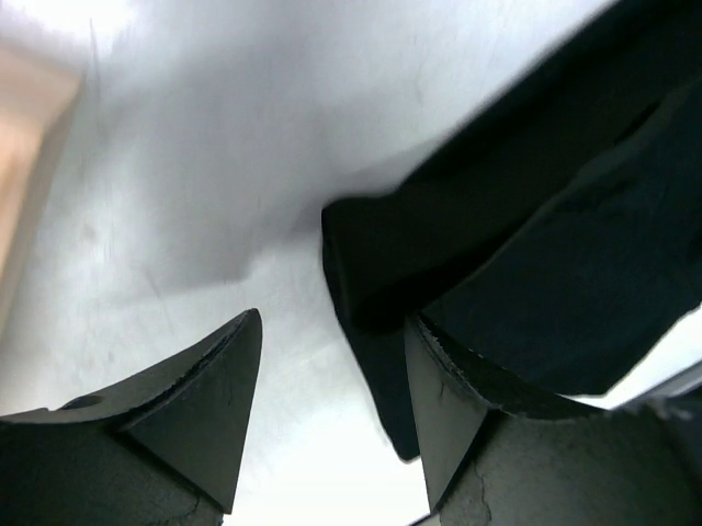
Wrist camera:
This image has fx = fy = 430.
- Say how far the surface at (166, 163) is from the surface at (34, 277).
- Close to 5.8 cm.
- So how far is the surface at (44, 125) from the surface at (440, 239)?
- Roughly 12.4 cm in a straight line.
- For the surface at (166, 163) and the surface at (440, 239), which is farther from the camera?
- The surface at (440, 239) is the more distant one.
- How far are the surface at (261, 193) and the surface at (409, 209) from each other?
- About 5.6 cm.
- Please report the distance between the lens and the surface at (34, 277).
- About 13.9 cm.
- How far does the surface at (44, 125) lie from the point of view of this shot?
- Looks like 8.2 cm.
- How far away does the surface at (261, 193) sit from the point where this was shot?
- About 14.9 cm.
